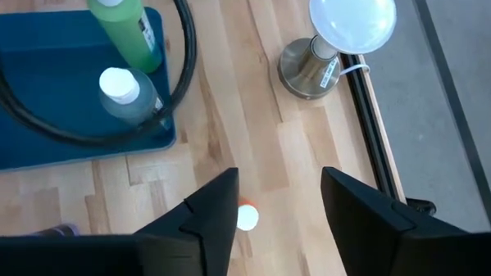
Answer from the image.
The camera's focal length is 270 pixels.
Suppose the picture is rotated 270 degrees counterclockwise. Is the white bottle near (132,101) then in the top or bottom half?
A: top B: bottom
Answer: A
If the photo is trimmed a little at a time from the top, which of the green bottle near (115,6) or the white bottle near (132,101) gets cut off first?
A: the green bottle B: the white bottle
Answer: A
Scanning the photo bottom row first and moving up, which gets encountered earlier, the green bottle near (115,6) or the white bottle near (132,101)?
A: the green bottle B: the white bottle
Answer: B
